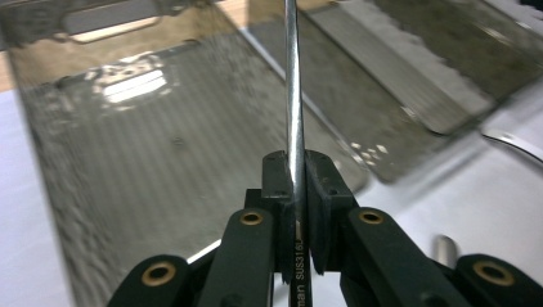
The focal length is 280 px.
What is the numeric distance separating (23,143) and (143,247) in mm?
146

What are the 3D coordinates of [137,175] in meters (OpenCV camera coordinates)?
(-0.109, 0.018, 0.226)

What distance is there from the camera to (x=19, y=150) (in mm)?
230

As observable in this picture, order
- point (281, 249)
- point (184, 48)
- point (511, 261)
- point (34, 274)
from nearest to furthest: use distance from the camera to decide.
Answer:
point (281, 249) < point (34, 274) < point (511, 261) < point (184, 48)

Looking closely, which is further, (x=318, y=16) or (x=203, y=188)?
(x=318, y=16)

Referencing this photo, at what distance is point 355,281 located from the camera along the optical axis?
68 millimetres

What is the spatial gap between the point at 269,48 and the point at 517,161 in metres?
0.281

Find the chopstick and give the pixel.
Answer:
(294,116)

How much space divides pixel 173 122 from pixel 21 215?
5.12 inches

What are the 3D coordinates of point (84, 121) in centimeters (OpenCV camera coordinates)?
(-16.9, -2.9, 25.0)

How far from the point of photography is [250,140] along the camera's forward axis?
0.254 m

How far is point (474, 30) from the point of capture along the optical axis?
0.876 feet

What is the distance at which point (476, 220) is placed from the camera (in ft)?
0.772

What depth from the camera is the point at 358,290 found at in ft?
0.216

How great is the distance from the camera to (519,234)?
232 mm

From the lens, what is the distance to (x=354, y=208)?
7.5 cm

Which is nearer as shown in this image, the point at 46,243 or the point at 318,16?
the point at 46,243

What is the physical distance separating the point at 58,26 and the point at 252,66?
176 mm
